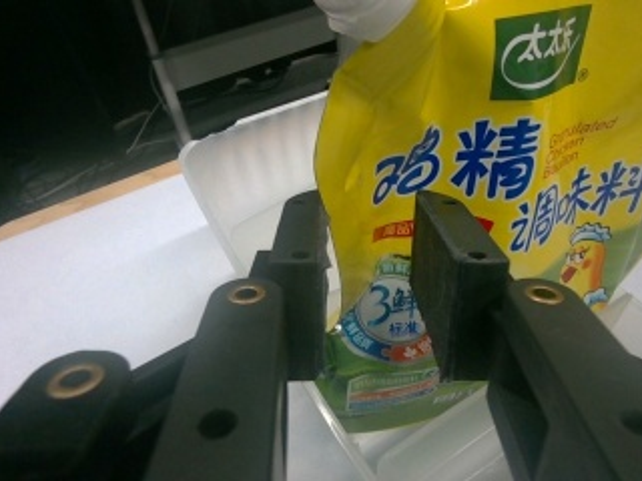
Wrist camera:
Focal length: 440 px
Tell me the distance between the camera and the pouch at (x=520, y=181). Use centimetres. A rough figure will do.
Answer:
12
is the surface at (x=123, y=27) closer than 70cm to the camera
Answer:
no
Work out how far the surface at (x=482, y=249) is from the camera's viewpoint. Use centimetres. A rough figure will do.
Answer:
8
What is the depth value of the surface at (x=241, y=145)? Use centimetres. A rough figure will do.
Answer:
27
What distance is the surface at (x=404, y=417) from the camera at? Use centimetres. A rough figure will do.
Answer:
18
